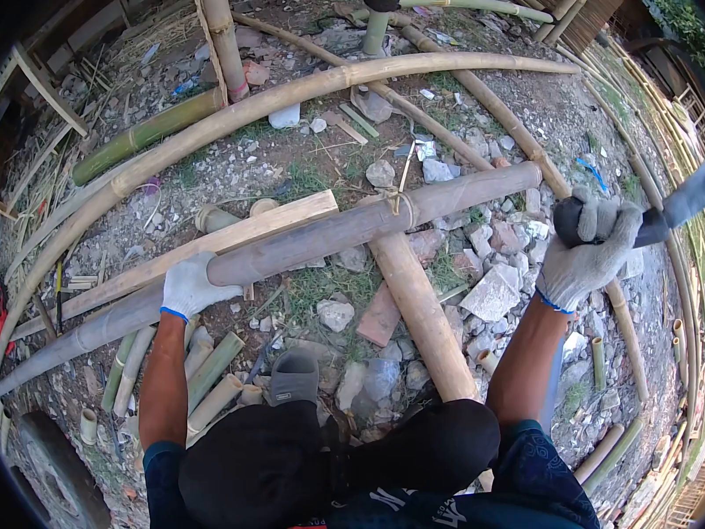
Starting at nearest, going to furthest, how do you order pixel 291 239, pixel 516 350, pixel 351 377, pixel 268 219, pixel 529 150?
1. pixel 516 350
2. pixel 291 239
3. pixel 268 219
4. pixel 351 377
5. pixel 529 150

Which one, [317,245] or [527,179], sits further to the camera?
[527,179]

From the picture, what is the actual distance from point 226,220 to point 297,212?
0.188m

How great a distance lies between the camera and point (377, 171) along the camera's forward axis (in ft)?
2.125

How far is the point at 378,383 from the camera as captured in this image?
0.606 m

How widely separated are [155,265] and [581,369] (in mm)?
1239

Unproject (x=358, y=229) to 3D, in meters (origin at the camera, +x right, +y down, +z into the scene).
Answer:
(0.010, -0.064, 0.502)

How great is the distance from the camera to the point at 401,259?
1.855ft

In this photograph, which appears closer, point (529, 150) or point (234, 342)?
point (234, 342)

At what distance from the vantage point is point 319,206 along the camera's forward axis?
20.65 inches

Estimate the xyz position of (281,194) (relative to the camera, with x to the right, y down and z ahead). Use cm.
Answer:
(-17.8, -17.3, 64.6)

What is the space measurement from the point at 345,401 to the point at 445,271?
0.398m

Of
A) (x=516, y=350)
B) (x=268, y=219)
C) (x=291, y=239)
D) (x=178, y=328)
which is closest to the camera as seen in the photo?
(x=516, y=350)

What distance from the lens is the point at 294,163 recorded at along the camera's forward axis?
0.651m

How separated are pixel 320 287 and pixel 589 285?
0.532 metres

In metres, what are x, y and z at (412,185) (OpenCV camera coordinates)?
(0.163, -0.218, 0.709)

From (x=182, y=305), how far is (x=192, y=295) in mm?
31

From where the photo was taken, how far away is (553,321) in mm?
242

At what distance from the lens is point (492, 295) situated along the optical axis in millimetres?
621

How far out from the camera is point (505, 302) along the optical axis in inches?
24.37

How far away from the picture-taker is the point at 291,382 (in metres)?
0.528

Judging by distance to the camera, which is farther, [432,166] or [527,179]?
[432,166]

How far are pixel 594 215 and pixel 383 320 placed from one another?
1.615 ft
